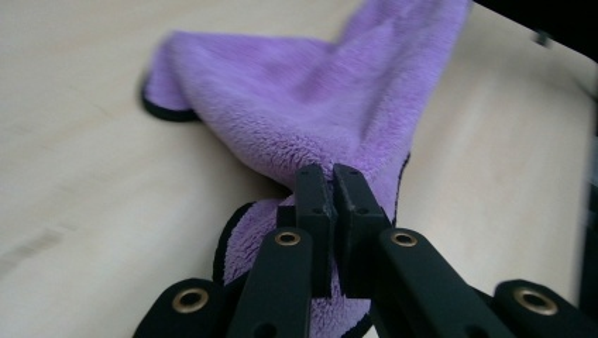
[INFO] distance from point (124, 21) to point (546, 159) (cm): 41.3
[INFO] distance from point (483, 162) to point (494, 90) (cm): 12.3
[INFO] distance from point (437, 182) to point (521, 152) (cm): 10.7
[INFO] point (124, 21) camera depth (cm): 28.4
